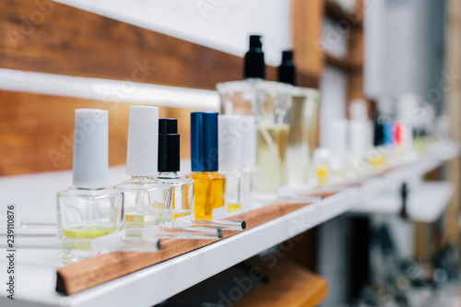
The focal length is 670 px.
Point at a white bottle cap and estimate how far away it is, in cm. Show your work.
Position in the image: (90, 147)
Endpoints: (89, 187), (91, 109)
Size in the image = √((91 - 89)² + (187 - 109)²) = 78 px
True size ≈ 4.2 cm
Depth = focal length × true size / size in the image = 670 × 4.2 / 78 = 36.1 cm
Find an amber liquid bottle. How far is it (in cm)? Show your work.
Position in the image: (206, 167)
Endpoints: (202, 112), (211, 218)
Size in the image = √((211 - 202)² + (218 - 112)²) = 106 px
True size ≈ 6.8 cm
Depth = focal length × true size / size in the image = 670 × 6.8 / 106 = 43.0 cm
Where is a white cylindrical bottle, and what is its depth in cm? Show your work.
Position in the image: (88, 183)
Endpoints: (83, 254), (92, 109)
Size in the image = √((92 - 83)² + (254 - 109)²) = 145 px
True size ≈ 7.7 cm
Depth = focal length × true size / size in the image = 670 × 7.7 / 145 = 35.6 cm
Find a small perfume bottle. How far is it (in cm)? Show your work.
Position in the image: (263, 111)
Endpoints: (250, 37), (276, 192)
Size in the image = √((276 - 250)² + (192 - 37)²) = 157 px
True size ≈ 12.7 cm
Depth = focal length × true size / size in the image = 670 × 12.7 / 157 = 54.2 cm
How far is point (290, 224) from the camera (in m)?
0.47
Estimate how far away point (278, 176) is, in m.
0.55
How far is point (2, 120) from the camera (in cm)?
44.2
